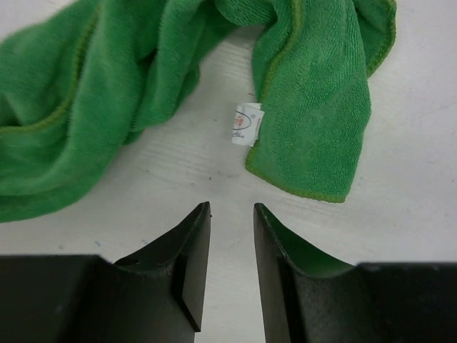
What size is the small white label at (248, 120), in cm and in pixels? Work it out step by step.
Physical size ≈ 2.9 cm
Edges: (244, 145), (251, 104)
Size in pixels = √((251 - 244)² + (145 - 104)²) = 42 px
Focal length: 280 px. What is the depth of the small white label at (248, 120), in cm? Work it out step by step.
Depth = focal length · physical size / size in pixels = 280 · 2.9 / 42 = 19.3 cm
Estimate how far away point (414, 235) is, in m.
0.214
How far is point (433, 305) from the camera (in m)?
0.030
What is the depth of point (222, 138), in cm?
19.7
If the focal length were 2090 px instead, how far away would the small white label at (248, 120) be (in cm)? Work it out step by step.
Depth = focal length · physical size / size in pixels = 2090 · 2.9 / 42 = 144.3 cm
